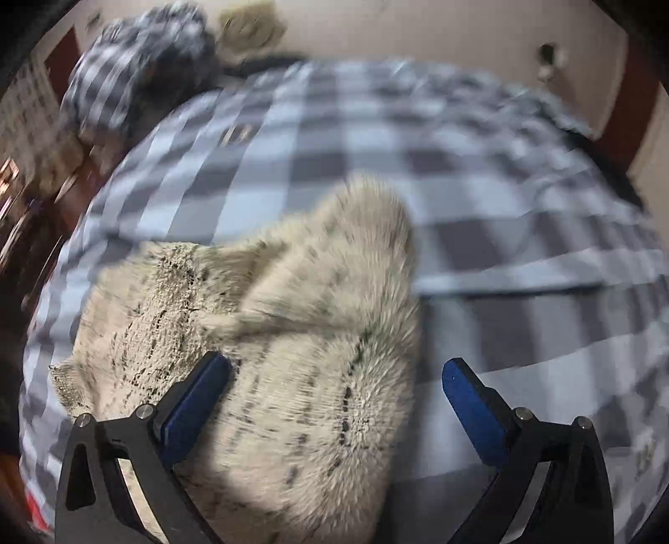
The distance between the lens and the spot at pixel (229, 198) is 32 cm.
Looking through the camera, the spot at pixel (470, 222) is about 28 cm away.
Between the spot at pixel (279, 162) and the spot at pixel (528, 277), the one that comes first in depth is the spot at pixel (528, 277).
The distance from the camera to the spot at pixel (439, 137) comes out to 38 cm.
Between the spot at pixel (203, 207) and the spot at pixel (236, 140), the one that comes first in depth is the spot at pixel (203, 207).
